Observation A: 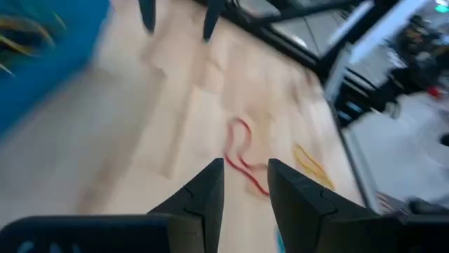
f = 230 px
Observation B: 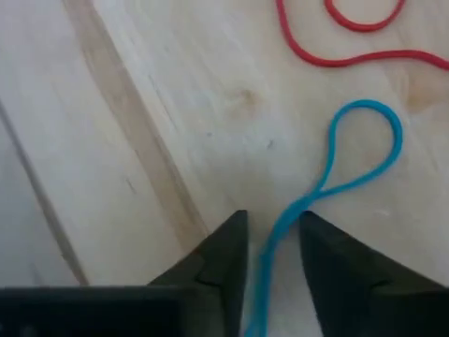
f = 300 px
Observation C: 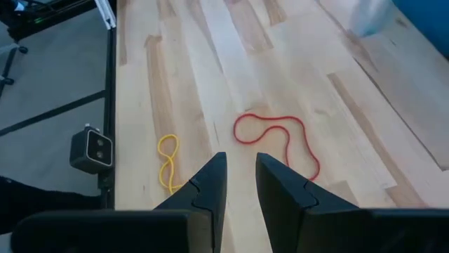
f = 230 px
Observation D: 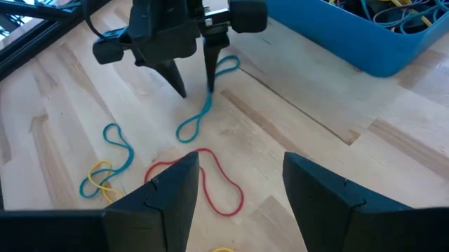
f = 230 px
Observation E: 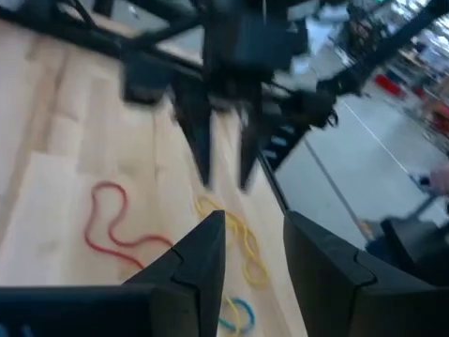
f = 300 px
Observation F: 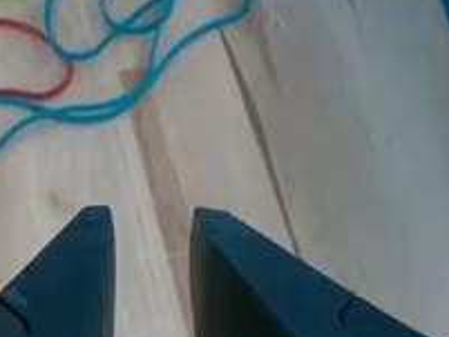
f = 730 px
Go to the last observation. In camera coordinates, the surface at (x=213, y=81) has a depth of 28.7 centimeters.
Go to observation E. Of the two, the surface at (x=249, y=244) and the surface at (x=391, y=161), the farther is the surface at (x=391, y=161).
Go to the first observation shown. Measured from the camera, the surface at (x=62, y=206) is 17.3 centimeters away.
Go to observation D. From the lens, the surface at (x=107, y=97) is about 35.7 centimeters away.
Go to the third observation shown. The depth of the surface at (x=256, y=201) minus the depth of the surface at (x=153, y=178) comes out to -4.4 centimeters.
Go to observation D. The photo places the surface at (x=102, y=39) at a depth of 26.2 centimeters.
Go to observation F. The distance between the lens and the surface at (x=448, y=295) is 26.5 centimeters.
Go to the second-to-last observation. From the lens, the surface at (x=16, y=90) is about 36.8 centimeters away.
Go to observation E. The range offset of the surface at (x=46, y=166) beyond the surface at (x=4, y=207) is 5.1 centimeters.
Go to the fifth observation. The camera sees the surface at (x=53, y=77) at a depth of 41.9 centimeters.
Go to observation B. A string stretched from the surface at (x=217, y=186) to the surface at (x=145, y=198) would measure 2.6 centimeters.
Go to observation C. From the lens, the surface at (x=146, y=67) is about 40.3 centimeters away.
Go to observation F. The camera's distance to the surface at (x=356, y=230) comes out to 27.0 centimeters.
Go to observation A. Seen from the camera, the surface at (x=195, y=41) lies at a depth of 41.1 centimeters.
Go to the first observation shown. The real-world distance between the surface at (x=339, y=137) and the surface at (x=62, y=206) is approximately 46.6 centimeters.
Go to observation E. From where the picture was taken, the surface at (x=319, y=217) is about 207.0 centimeters away.
